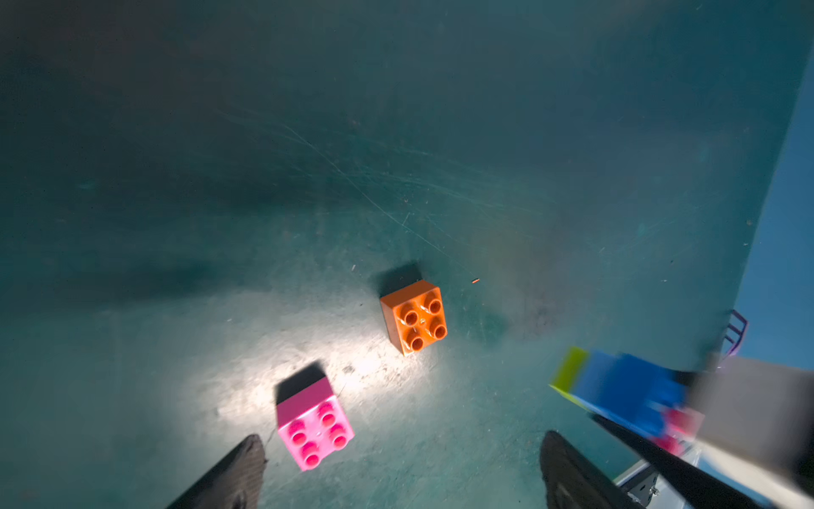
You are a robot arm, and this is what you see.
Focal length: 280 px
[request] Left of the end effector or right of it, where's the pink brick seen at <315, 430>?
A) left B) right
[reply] A
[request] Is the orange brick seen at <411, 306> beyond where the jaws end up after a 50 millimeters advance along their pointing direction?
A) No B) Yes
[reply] B
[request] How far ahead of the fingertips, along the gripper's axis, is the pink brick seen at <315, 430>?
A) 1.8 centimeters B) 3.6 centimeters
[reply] B
